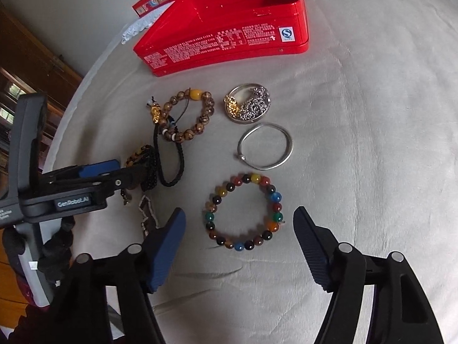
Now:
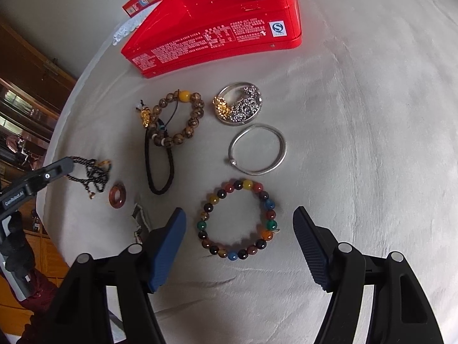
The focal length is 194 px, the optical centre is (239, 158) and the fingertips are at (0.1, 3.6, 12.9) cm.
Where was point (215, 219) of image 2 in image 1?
[223, 211]
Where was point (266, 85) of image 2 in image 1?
[274, 87]
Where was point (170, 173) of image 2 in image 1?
[180, 166]
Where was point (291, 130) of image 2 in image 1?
[297, 128]
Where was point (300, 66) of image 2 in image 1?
[306, 70]
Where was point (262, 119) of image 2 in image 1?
[270, 118]
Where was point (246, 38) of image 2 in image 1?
[256, 42]
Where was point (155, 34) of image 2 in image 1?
[168, 35]
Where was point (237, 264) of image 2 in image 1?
[243, 255]
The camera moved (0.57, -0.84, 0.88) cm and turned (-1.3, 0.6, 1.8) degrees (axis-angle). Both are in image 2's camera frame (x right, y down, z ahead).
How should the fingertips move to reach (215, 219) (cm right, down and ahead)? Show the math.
Same point in image 1: (223, 211)
Lens distortion: too large to triangulate
Depth ≈ 15.2 cm
Right of the camera ≈ -1.9 cm
Down from the camera ≈ 5.0 cm
From the fingertips = (right, down, depth) - fingertips = (-1.9, 5.0, 15.2) - (0.1, 3.6, 12.9) = (-2.0, 1.4, 2.3) cm
Between the fingers? no
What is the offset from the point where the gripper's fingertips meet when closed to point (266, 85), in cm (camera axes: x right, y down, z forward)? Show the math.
Same point in image 1: (274, 87)
Lens distortion: small
Without the rotation = (274, 87) rotated by (1.3, -0.6, -1.8) degrees = (270, 81)
Disparity in x = 270 - 266 = 4 px, too small to triangulate
Depth ≈ 18.0 cm
Right of the camera ≈ 2.6 cm
Down from the camera ≈ -7.1 cm
From the fingertips = (right, down, depth) - fingertips = (2.6, -7.1, 18.0) - (0.1, 3.6, 12.9) = (2.5, -10.7, 5.1) cm
Between the fingers? no
